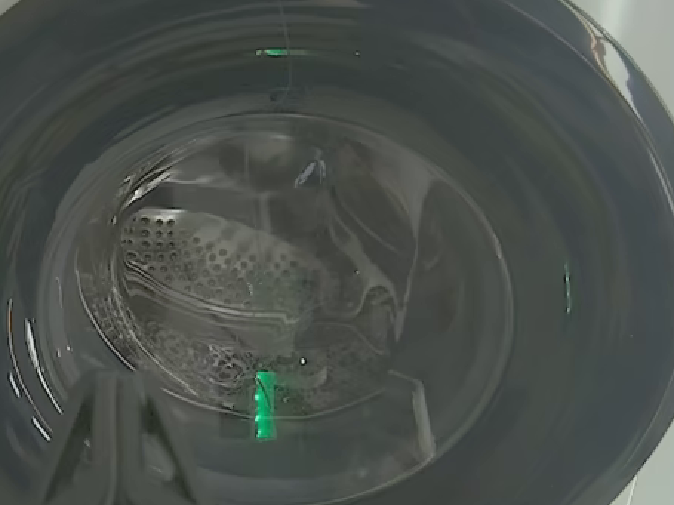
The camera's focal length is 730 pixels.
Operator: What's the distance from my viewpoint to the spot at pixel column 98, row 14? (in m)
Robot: 0.362 m
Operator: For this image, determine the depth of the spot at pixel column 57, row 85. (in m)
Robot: 0.383 m
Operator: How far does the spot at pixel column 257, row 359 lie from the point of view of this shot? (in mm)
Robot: 556 mm
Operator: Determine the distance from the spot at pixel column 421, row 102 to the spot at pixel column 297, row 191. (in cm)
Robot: 9.7 cm
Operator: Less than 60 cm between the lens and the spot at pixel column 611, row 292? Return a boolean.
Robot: true
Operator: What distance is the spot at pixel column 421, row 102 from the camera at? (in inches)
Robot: 17.3 in
